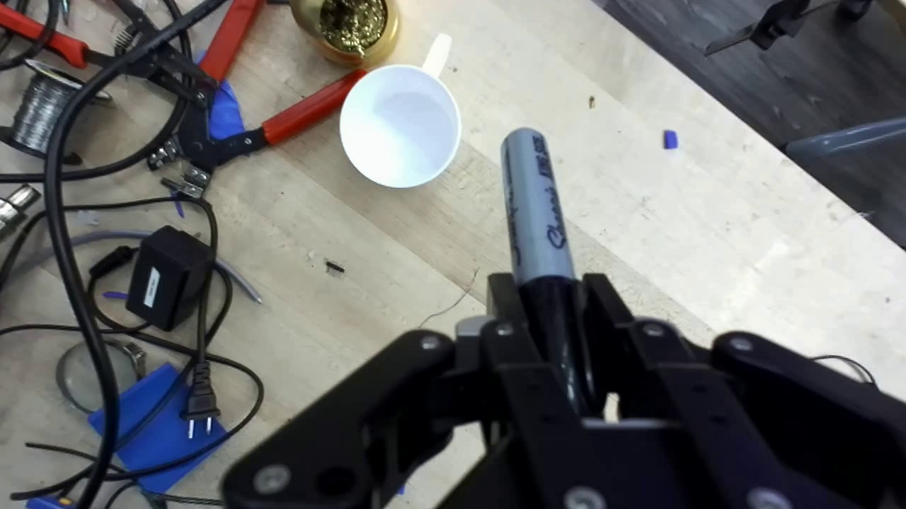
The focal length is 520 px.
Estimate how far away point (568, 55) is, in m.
0.383
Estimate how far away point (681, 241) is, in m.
0.401
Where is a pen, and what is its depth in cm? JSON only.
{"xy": [536, 205], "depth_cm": 18.4}
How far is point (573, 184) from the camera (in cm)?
39.6
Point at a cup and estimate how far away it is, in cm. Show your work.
Position in the image: (400, 127)
Edges: (392, 65), (408, 188)
Apparent size = √((408 - 392)² + (188 - 65)²) = 124 px
Physical size ≈ 7.2 cm
Distance from the camera = focal length × physical size / apparent size = 520 × 7.2 / 124 = 30.2 cm
